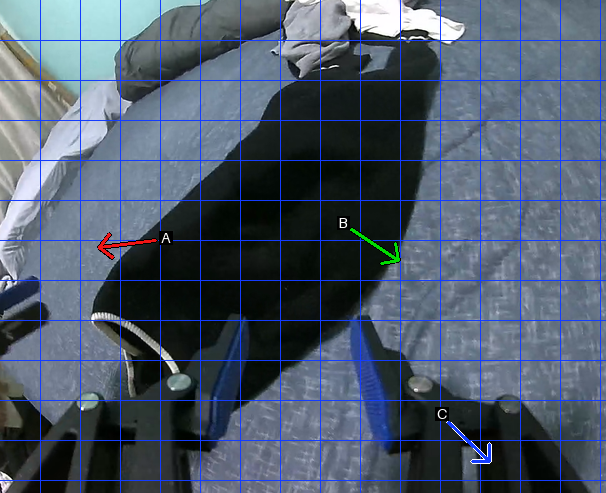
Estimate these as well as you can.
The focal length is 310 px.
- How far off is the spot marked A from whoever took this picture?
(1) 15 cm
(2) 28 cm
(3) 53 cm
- 3
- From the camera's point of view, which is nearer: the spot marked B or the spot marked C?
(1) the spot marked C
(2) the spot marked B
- 1
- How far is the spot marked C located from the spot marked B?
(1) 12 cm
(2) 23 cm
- 2
